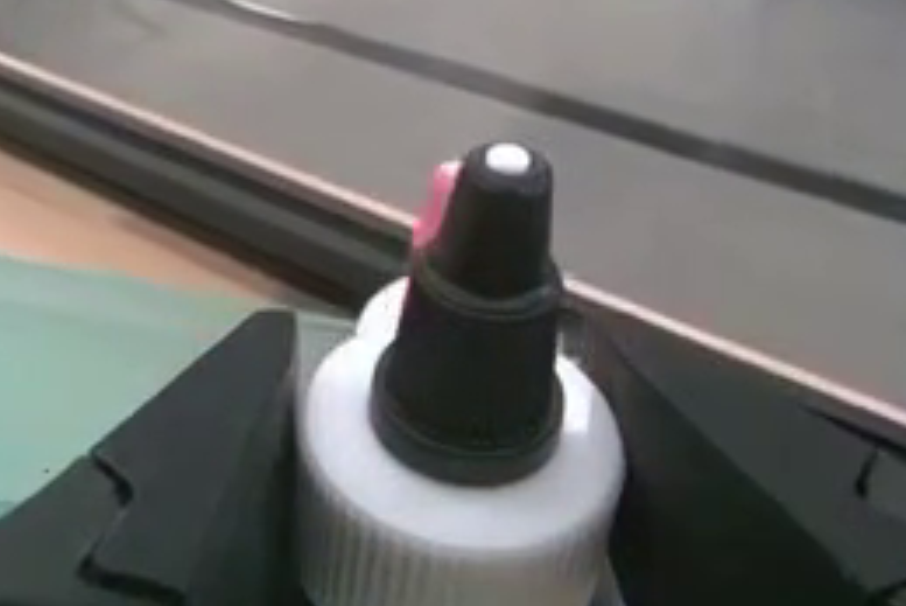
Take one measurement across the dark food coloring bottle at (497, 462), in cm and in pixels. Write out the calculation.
Actual size: about 2.5 cm
Opposite edges: (302, 462), (620, 462)
Size in the image = 620 - 302 = 318 px
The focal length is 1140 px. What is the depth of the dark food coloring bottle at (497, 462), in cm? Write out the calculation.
Depth = focal length * actual size / size in the image = 1140 * 2.5 / 318 = 9.0 cm
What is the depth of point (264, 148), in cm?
195.0
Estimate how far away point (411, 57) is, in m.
2.18
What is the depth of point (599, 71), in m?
2.10
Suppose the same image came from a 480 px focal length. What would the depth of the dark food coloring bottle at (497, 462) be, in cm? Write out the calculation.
Depth = focal length * actual size / size in the image = 480 * 2.5 / 318 = 3.8 cm
